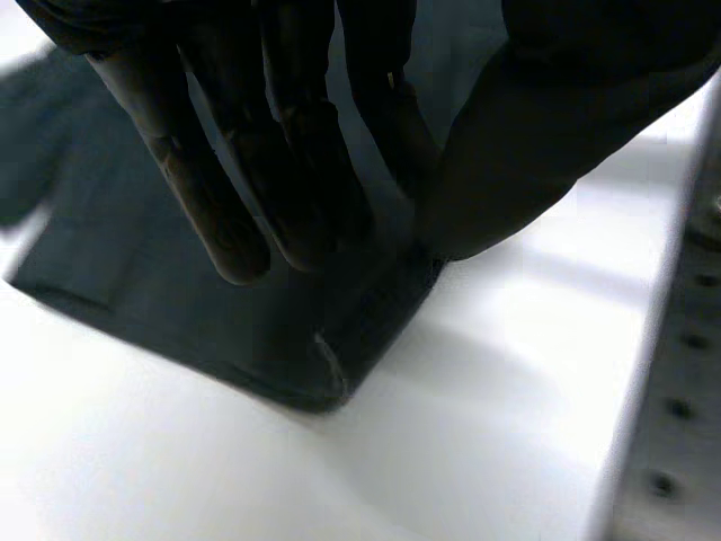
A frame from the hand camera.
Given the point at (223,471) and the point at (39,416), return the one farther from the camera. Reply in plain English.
The more distant is the point at (39,416).

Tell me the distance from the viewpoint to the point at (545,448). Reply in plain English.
Looks like 247 millimeters.

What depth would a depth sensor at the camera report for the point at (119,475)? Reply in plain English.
Looks like 300 millimeters.

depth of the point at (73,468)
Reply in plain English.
Estimated at 308 millimeters.

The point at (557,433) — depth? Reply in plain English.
Roughly 249 millimeters.

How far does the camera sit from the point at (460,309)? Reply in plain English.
286 millimeters, roughly.

